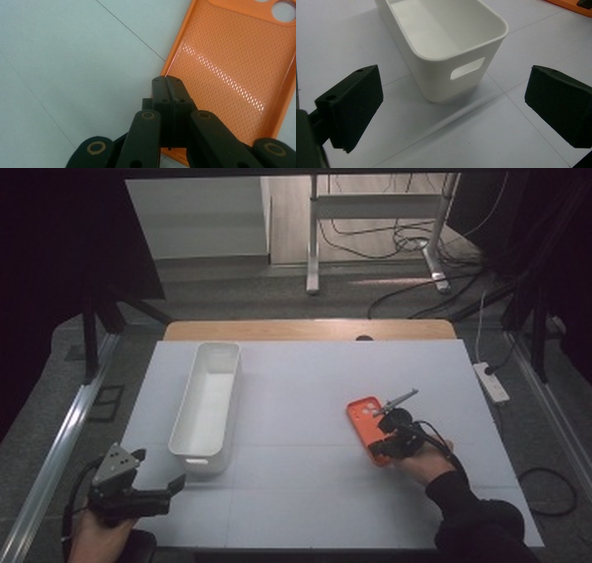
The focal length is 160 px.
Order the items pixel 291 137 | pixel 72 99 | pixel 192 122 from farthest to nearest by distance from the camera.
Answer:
1. pixel 72 99
2. pixel 291 137
3. pixel 192 122

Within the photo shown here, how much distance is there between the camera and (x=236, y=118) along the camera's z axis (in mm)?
105

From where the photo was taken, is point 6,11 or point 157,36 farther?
point 6,11

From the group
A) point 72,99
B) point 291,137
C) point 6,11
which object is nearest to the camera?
point 291,137

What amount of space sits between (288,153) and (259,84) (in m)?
0.064

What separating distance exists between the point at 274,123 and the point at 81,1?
171 millimetres

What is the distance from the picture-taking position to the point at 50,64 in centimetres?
13.6

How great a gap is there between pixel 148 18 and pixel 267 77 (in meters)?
0.093

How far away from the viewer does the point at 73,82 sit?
0.130m

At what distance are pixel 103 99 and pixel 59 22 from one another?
0.259 ft

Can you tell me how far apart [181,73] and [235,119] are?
4.7 centimetres

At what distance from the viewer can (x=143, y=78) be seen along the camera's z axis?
0.120 metres

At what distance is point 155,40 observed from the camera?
123 millimetres

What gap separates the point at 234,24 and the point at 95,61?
106 mm

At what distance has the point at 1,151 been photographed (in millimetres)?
133

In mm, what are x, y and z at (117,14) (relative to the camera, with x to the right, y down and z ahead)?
(-25, -56, 131)

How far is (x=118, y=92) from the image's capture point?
0.401 feet

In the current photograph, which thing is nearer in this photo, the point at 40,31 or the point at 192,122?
the point at 192,122

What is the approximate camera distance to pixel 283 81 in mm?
103

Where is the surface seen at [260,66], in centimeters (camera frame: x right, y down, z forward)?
(7.5, -1.2, 10.7)

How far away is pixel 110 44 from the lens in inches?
5.07

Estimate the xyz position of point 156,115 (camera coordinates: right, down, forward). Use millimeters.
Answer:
(4, 13, 71)

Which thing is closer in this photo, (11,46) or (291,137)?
(291,137)
